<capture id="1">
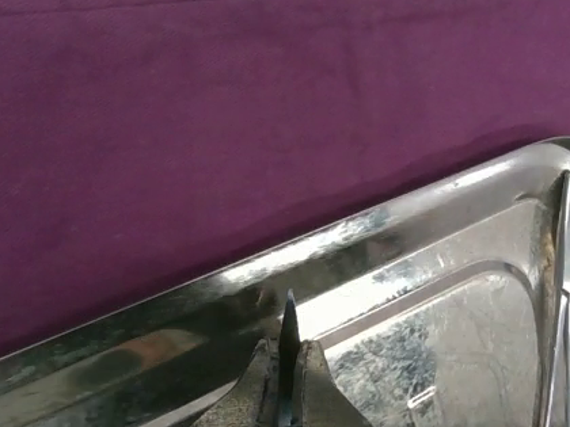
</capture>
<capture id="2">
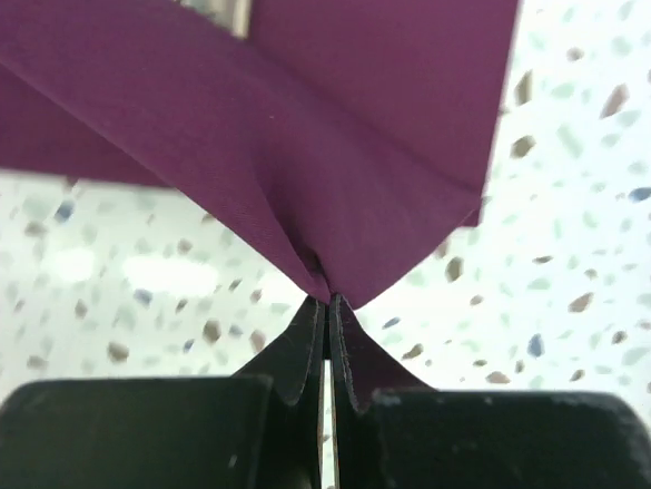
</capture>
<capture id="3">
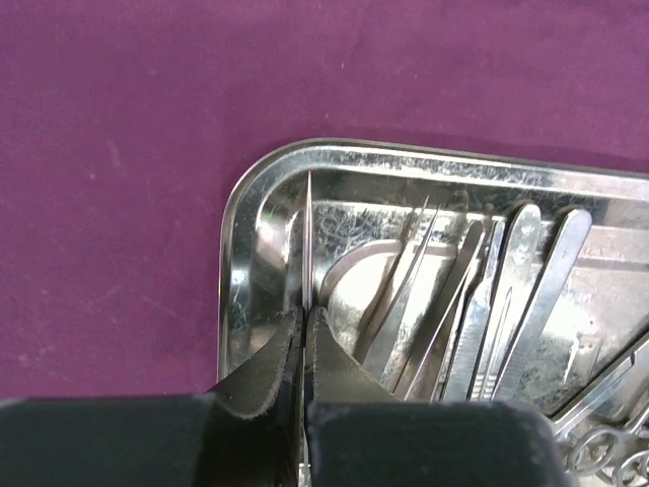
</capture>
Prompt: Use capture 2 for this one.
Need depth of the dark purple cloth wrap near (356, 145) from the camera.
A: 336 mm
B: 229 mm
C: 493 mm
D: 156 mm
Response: A

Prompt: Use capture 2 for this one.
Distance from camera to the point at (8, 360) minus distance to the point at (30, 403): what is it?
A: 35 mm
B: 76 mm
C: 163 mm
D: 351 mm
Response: D

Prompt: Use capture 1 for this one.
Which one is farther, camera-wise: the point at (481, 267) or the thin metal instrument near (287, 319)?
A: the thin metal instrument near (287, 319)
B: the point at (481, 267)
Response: B

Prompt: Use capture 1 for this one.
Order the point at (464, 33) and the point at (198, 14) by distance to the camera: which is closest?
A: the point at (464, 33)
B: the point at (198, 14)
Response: B

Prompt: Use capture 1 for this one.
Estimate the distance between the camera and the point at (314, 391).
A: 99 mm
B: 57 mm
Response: A

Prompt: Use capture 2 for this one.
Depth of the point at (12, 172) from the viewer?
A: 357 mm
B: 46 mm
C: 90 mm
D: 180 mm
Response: A

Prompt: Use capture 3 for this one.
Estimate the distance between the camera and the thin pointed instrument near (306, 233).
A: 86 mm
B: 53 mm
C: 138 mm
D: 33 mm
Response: C

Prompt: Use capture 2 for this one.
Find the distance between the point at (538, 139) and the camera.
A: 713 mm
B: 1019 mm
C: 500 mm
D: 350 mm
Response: D

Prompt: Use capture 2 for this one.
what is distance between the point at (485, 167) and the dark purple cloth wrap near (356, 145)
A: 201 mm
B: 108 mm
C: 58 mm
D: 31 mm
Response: B

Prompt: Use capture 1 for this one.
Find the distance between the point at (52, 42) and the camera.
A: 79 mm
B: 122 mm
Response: B

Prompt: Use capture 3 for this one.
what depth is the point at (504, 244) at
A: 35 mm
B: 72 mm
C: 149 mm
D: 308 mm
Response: C

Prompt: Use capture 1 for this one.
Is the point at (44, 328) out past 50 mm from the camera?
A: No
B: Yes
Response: B

